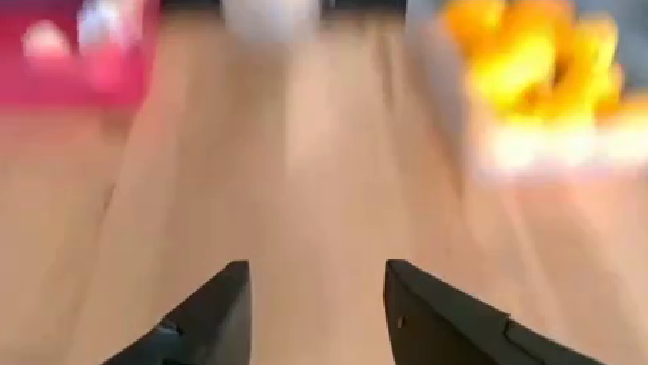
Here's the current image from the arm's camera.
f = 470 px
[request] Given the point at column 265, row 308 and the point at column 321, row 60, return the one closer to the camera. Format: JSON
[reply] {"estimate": "point at column 265, row 308"}
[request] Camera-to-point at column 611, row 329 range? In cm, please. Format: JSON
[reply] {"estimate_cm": 33.3}
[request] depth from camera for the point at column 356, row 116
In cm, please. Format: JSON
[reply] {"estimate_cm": 45.2}
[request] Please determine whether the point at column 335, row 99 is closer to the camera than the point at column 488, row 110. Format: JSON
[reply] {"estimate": false}
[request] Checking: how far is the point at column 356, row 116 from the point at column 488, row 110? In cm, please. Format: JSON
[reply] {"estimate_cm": 12.0}
